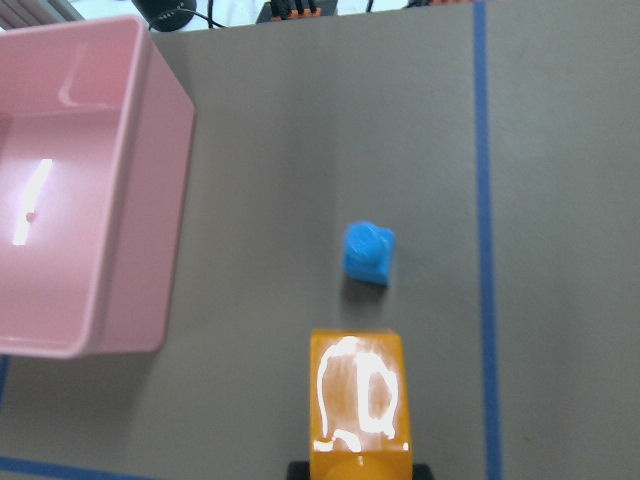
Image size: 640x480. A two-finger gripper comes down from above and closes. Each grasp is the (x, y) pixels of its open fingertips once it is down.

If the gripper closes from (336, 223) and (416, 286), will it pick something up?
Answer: Yes

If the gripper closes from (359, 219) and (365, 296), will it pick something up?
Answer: Yes

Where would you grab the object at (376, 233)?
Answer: [[335, 249], [407, 260]]

